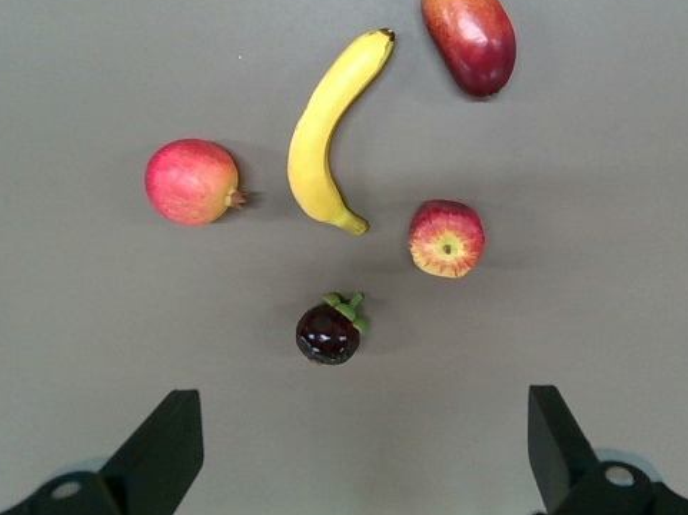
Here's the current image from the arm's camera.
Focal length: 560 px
<question>Suppose a tracker confused the two and placed the fruit group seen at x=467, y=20 at the banana's location. In the image, is its error toward the left or right? Format: JSON</question>
<answer>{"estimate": "left"}</answer>
<question>Which way would a fan aimed from the banana at the fruit group push the air, right or left as seen by the camera? Format: JSON</question>
<answer>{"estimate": "right"}</answer>
